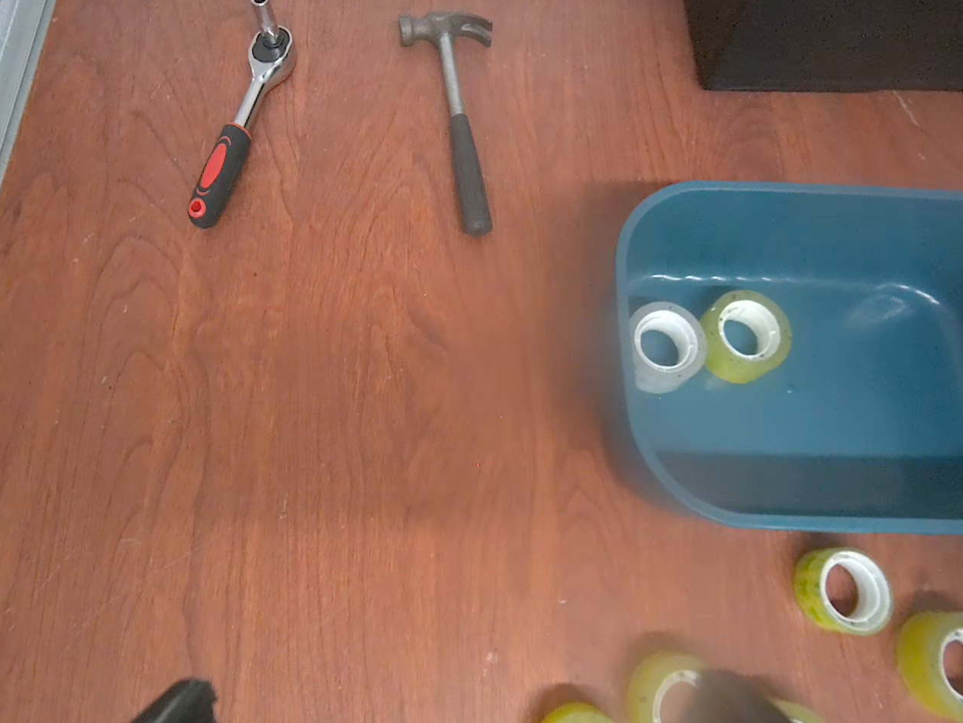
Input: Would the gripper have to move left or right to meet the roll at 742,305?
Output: Right.
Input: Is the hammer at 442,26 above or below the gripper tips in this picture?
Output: Above.
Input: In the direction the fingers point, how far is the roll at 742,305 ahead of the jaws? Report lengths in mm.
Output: 227 mm.
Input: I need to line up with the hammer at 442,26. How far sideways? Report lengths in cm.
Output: Left 1.2 cm.
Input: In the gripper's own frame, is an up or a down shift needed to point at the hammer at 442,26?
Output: Up.
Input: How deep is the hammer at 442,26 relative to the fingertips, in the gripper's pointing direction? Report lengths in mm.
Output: 377 mm.
